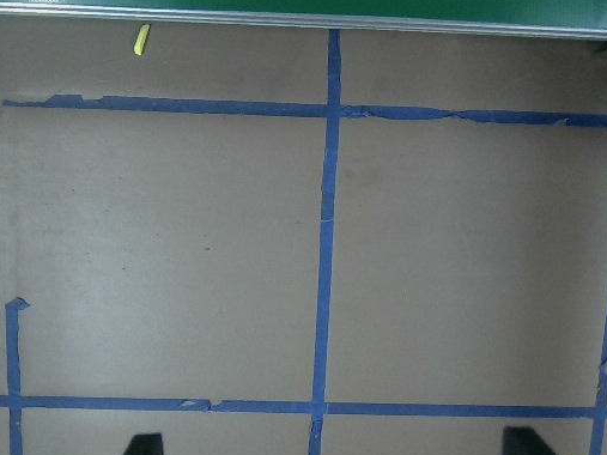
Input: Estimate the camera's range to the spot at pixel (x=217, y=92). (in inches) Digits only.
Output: 16.7
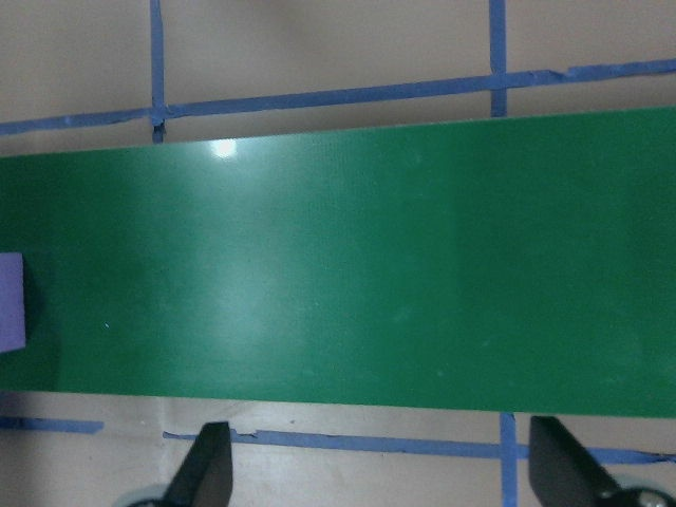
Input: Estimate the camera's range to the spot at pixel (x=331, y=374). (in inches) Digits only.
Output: 10.6
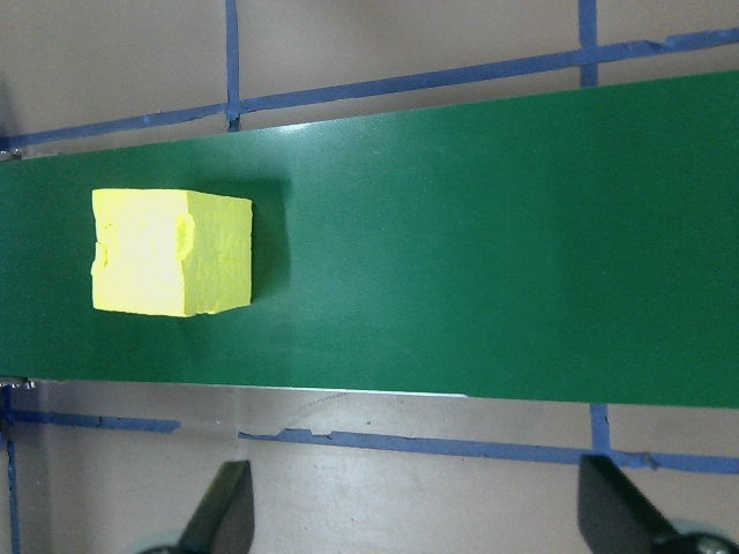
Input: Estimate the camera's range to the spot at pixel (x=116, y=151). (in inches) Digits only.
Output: 13.4
